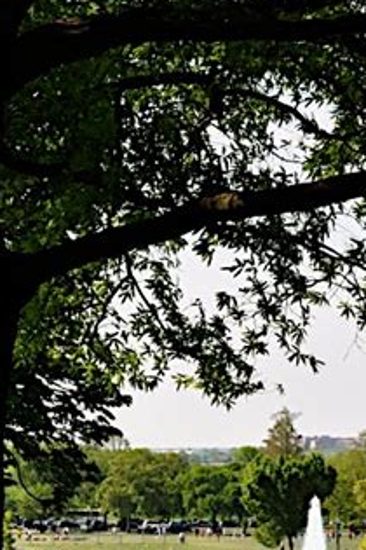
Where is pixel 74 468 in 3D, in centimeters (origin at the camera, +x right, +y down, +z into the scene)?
(-234, 414, 3289)

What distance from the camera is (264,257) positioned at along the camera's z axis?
12545mm

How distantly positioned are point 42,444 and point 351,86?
23.3 meters

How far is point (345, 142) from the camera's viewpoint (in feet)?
41.0

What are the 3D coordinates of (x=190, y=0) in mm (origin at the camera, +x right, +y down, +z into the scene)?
(45, -1527, 8792)

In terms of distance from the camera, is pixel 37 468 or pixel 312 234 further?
pixel 37 468

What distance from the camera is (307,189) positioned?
25.9ft

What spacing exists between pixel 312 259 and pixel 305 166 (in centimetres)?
98

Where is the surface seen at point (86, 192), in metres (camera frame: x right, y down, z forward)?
(-0.70, -0.59, 11.25)

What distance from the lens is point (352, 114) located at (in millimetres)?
12374

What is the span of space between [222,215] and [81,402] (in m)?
24.0

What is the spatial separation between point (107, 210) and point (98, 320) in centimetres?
272

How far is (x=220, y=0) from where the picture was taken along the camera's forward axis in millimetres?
9162

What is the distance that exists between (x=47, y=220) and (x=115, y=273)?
1.74 metres

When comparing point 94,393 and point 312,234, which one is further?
point 94,393

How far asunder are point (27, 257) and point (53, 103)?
13.4 ft

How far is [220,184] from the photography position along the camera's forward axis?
42.4 ft

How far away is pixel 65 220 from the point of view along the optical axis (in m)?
12.3

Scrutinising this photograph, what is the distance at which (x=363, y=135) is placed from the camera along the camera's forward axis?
12438 mm

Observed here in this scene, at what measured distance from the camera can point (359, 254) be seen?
12672 millimetres
